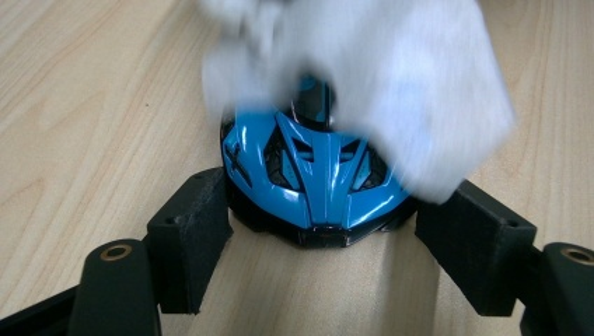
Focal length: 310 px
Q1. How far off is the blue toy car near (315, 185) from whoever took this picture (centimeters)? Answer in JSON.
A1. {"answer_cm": 8.2}

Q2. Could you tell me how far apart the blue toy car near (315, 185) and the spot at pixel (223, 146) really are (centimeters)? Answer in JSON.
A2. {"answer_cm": 2.9}

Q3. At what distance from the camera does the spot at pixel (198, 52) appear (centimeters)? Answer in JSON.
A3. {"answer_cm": 13.9}

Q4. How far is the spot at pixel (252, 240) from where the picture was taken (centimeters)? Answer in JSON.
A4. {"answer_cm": 10.4}

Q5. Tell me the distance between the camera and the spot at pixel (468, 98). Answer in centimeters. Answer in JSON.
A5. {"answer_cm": 7.0}

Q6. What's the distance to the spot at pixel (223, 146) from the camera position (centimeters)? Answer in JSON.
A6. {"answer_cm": 8.7}

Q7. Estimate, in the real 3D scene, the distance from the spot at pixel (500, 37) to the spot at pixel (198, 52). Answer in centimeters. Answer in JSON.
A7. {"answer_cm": 14.3}

